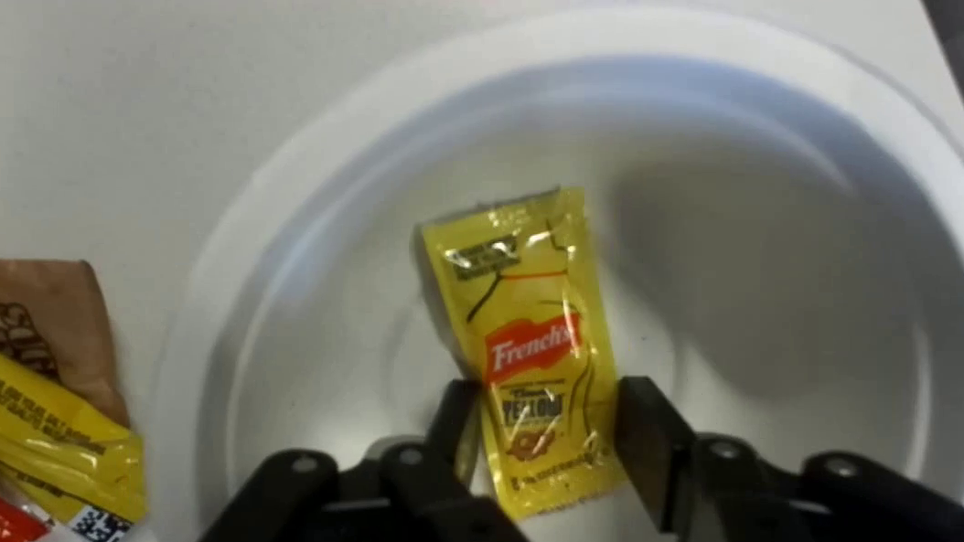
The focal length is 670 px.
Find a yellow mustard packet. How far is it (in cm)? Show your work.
Pixel: (510, 254)
Opposite edges: (500, 205), (580, 500)
Apparent size = √((580 − 500)² + (500 − 205)²) = 306 px
Actual size ≈ 7.9 cm
Distance from the camera = focal length × actual size / apparent size = 670 × 7.9 / 306 = 17.3 cm
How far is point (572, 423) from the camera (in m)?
0.169
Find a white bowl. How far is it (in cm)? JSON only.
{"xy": [795, 217], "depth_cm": 16.7}
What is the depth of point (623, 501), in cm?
18.0
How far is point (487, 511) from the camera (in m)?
0.099
